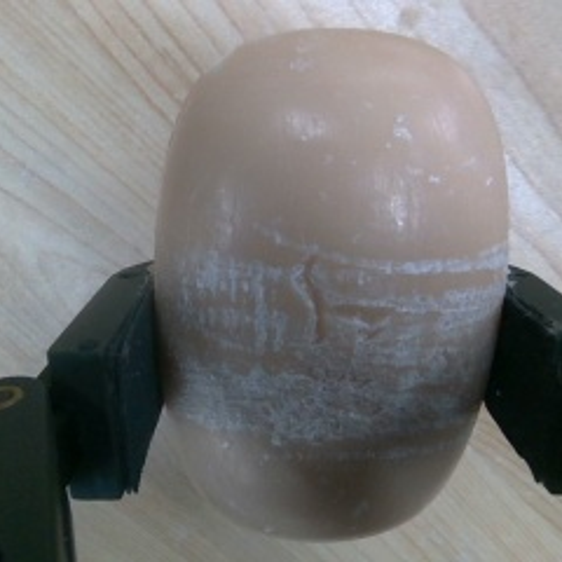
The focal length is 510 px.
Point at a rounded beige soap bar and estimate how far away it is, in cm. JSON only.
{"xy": [333, 216], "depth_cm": 6.5}
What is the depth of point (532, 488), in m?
0.15
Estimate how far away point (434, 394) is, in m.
0.07
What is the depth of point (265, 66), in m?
0.07
